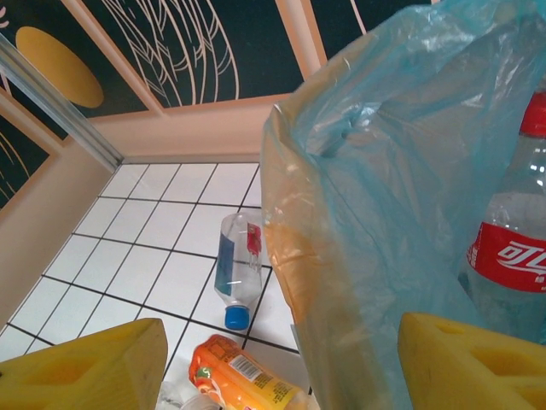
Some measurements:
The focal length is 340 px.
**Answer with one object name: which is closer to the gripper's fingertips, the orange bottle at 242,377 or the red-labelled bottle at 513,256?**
The red-labelled bottle

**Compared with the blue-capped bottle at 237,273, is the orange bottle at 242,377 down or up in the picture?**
Down

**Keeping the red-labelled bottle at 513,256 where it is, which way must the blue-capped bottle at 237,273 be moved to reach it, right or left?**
Right

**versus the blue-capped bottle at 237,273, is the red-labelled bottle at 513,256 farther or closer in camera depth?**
Closer

